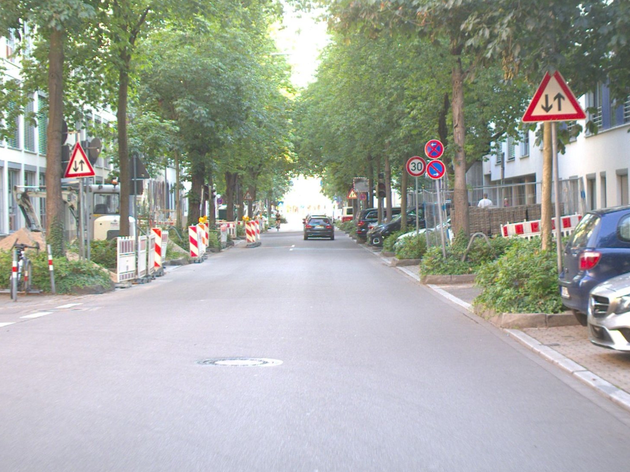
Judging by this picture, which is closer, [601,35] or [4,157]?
[601,35]

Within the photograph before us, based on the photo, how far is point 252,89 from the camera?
54.7m

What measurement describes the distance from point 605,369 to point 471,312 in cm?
790

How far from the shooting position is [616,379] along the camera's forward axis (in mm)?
13279

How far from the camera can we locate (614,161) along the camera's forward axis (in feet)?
150

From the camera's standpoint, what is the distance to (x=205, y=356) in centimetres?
1480

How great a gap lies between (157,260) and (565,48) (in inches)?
743

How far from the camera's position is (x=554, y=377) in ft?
44.4

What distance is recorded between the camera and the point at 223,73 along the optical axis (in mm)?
57184

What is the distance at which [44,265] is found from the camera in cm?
2933

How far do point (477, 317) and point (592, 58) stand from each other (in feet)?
13.4

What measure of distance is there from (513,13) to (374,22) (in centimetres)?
273

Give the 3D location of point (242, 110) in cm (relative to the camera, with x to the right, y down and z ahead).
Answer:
(-280, -482, 5659)

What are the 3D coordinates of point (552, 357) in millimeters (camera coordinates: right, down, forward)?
(2512, 1277, 15591)

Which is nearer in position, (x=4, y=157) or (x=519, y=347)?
(x=519, y=347)

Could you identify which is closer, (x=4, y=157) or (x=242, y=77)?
(x=4, y=157)

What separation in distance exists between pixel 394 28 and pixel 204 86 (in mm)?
35660

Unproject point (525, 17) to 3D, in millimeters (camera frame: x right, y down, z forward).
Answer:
(2576, -2655, 17996)

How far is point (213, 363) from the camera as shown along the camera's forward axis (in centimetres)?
1441

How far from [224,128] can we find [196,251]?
10.4 meters

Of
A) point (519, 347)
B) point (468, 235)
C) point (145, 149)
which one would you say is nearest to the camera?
point (519, 347)

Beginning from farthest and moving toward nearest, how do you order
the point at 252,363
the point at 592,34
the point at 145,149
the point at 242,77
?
1. the point at 242,77
2. the point at 145,149
3. the point at 592,34
4. the point at 252,363

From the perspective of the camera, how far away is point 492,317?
20.7 metres
